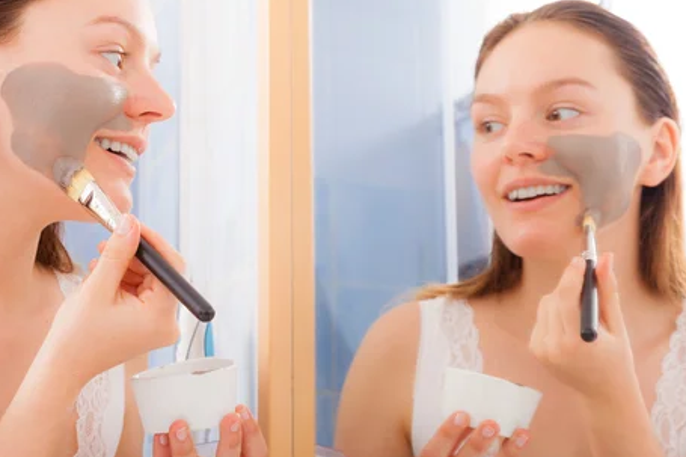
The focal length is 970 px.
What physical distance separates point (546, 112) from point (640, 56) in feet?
0.41

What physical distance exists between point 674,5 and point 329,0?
14.4 inches

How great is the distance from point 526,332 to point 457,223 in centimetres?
13

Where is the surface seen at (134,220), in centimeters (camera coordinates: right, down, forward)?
(-18, -1, 83)

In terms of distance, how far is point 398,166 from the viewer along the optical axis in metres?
1.02

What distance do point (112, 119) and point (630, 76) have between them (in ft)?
1.71

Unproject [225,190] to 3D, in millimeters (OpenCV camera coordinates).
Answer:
(-118, -38, 974)

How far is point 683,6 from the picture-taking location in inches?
40.8

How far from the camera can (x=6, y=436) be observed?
78 centimetres

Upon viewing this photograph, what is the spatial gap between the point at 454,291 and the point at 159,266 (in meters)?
0.32

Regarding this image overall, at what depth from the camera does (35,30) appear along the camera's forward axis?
2.77 ft

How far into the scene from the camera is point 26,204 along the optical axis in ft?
2.80

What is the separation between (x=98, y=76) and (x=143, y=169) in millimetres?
97

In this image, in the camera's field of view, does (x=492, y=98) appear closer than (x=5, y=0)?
No

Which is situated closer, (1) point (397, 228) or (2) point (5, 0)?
(2) point (5, 0)

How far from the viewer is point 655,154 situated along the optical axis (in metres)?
1.00

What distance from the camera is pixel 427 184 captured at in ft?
3.33

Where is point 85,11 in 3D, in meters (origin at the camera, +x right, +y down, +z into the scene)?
(-0.23, -0.19, 0.87)

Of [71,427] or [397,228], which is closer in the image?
[71,427]

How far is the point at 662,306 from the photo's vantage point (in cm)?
98

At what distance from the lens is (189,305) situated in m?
0.79
